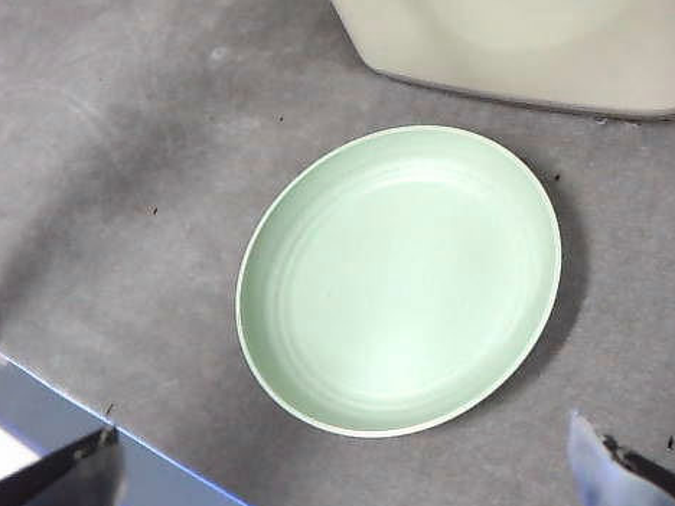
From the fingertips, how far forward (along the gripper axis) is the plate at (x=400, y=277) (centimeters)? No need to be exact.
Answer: 26 cm
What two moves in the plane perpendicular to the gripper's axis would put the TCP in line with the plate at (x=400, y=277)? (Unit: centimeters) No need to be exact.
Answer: 3 cm to the right, then 5 cm down
